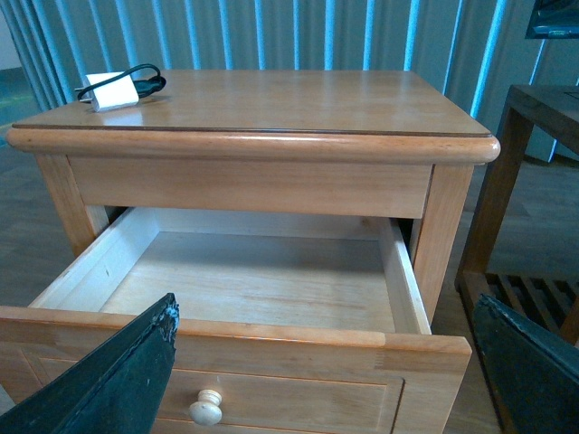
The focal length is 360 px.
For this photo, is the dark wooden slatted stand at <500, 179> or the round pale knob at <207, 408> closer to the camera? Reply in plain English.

That's the round pale knob.

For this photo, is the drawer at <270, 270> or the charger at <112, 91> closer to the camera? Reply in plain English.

That's the charger.

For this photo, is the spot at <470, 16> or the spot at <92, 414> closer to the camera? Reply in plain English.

That's the spot at <92, 414>.

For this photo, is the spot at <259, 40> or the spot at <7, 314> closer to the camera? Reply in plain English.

That's the spot at <7, 314>.

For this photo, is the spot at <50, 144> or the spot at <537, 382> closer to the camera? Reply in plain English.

That's the spot at <537, 382>.

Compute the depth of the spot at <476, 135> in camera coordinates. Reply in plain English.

Estimated at 12.6 in.

